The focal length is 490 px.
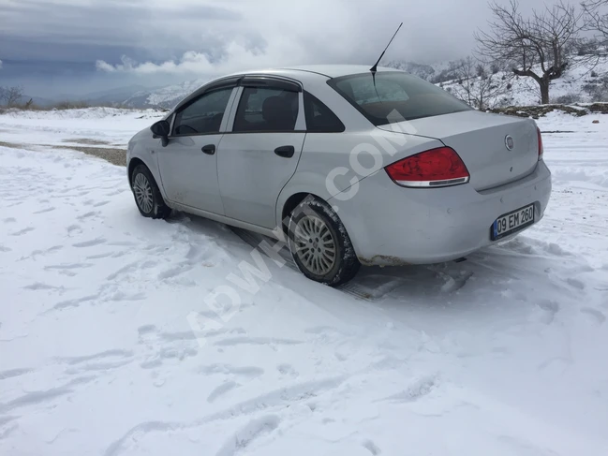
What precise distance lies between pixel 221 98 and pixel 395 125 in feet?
6.40

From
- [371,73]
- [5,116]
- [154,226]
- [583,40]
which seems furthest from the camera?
[5,116]

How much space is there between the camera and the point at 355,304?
11.8 feet

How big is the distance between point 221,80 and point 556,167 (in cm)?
572

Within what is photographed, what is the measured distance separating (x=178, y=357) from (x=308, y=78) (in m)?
2.34

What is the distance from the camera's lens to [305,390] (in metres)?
2.64

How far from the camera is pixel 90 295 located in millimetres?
3768

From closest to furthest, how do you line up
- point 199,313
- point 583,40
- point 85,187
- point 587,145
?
1. point 199,313
2. point 85,187
3. point 587,145
4. point 583,40

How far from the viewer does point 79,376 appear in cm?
280

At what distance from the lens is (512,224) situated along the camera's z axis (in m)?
3.44

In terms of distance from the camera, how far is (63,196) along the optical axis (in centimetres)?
672

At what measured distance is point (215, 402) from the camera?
8.43 ft

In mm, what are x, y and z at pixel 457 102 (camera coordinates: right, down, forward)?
(1300, -1062, 4130)

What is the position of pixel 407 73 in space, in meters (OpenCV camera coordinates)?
(0.95, -1.43, 4.51)

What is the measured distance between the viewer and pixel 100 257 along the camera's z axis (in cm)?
452

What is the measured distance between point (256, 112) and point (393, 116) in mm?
1289

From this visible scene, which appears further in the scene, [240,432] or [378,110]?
[378,110]

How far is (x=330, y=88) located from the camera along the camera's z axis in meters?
3.74

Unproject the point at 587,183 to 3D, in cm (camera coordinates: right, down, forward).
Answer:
(399, -63, 686)

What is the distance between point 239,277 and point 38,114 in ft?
98.1

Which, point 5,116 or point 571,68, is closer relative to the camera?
point 571,68

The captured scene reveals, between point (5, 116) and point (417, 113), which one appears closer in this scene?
point (417, 113)

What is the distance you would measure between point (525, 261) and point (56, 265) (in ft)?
13.4
